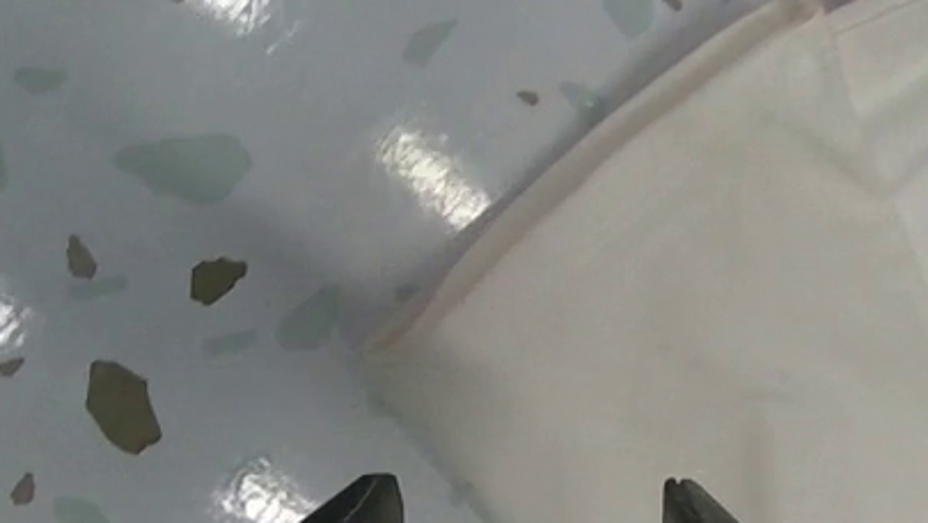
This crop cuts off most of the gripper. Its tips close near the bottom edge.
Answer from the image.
Is the cream cloth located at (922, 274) left or right of the robot hand? right
By how much should the gripper move forward to bring its tips level with the cream cloth? Answer in millimetres. Number only. 103
